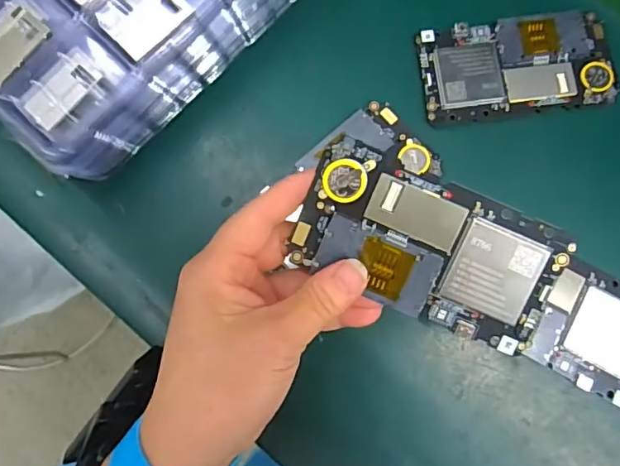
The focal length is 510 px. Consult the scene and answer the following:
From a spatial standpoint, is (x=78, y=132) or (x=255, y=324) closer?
(x=255, y=324)

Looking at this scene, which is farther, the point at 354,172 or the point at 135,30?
the point at 135,30

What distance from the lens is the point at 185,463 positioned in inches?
8.63

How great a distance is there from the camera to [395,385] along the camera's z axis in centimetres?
31.1

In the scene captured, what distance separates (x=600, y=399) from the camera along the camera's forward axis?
0.29 m

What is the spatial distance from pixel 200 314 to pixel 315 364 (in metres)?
0.11

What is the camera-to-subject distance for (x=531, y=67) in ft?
1.04

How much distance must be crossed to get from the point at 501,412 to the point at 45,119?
0.31 m

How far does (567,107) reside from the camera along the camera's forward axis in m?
0.31

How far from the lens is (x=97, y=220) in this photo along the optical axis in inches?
13.08

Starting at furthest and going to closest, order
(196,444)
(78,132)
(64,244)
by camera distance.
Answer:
(64,244), (78,132), (196,444)

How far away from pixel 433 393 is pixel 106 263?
0.694 feet

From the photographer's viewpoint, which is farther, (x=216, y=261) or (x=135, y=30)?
(x=135, y=30)

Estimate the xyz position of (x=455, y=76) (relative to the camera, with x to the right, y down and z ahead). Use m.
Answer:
(0.096, -0.102, 0.319)

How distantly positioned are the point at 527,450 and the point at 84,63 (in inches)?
13.38

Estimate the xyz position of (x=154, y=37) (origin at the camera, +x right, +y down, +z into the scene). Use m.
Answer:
(-0.087, -0.113, 0.297)

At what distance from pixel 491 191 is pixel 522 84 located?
2.92 inches

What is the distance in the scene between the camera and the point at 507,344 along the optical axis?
24.6 cm

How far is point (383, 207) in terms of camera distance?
23.8 cm

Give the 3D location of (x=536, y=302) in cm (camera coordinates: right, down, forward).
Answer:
(11.0, 3.3, 23.9)

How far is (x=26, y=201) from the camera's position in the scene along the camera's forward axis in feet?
1.10

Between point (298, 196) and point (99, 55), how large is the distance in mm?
154

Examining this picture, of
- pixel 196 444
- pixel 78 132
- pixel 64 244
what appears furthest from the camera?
pixel 64 244
